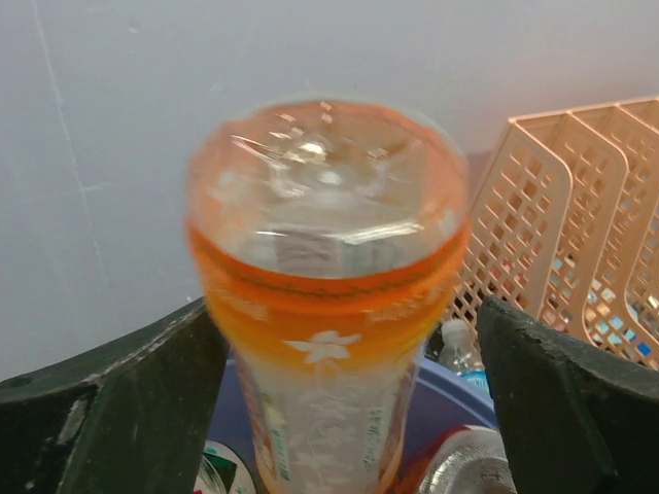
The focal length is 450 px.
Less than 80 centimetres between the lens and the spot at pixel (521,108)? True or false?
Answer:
True
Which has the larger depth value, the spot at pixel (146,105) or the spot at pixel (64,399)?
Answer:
The spot at pixel (146,105)
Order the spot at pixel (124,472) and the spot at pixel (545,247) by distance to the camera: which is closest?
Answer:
The spot at pixel (124,472)
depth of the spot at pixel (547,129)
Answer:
43.7 centimetres
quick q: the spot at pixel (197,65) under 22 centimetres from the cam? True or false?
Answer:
False
